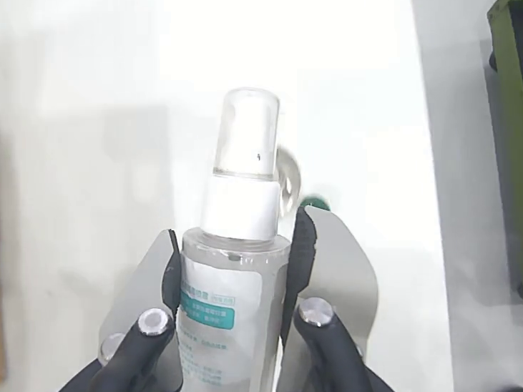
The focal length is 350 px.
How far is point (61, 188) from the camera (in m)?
0.274
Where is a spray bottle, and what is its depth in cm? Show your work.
Location: (233, 260)
Edges: (183, 270), (285, 281)
Size in pixels = sqrt((285 - 183)^2 + (281 - 270)^2) = 103 px
Actual size ≈ 3.2 cm
Distance from the camera = focal length * actual size / size in pixels = 350 * 3.2 / 103 = 10.9 cm
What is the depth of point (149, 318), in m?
0.087
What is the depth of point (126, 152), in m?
0.263
